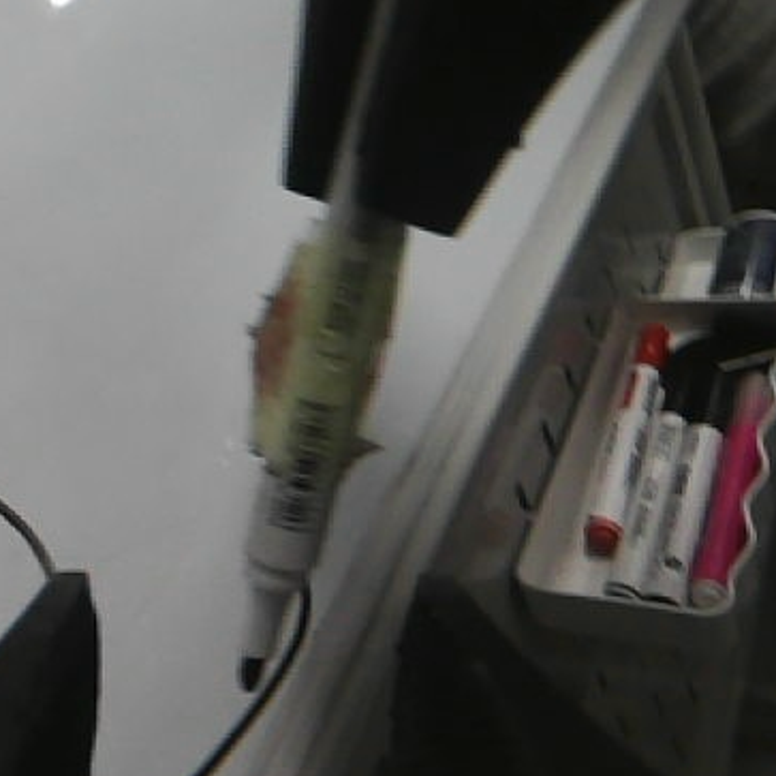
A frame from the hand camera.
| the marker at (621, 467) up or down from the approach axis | down |
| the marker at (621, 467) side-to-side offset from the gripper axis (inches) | right: 6.8 |
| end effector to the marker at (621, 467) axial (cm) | 33.0 |
